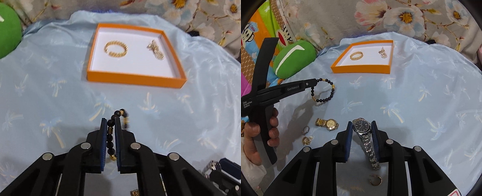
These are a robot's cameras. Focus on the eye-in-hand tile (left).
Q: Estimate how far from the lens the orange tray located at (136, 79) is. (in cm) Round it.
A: 23 centimeters.
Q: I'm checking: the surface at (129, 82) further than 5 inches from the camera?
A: Yes.
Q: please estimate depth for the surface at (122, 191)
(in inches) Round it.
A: 5 inches.
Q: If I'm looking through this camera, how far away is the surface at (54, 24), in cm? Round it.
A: 34 centimeters.
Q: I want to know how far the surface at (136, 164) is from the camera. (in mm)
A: 70 millimeters.
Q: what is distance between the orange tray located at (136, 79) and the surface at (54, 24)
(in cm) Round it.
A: 36 centimeters.
